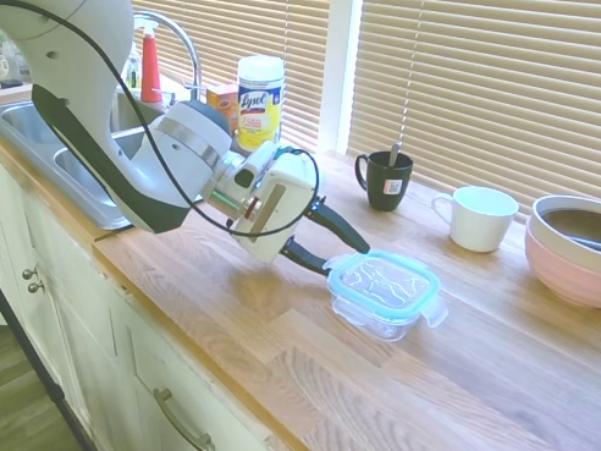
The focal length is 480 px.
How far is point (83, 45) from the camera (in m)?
0.41
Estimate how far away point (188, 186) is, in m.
0.59
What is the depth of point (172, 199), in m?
0.58
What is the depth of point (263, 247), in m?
0.74
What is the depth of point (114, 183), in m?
0.53
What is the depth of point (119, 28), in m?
0.43
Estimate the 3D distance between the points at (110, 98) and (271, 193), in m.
0.27
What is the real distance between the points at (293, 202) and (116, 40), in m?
0.32
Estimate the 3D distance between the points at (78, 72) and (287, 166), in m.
0.29
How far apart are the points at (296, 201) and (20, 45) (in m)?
0.38
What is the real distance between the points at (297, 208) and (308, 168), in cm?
5.8
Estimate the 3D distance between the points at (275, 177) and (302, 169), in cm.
3.7
